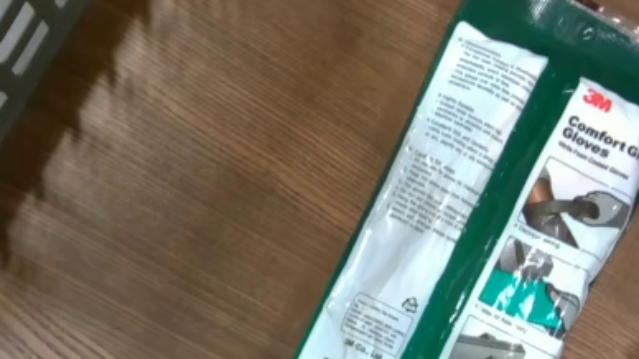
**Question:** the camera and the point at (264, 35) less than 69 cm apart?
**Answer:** Yep.

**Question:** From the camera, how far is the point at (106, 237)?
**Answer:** ~27.6 cm.

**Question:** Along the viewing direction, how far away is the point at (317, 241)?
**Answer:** ~28.9 cm.

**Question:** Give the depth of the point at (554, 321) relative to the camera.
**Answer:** ~28.1 cm.

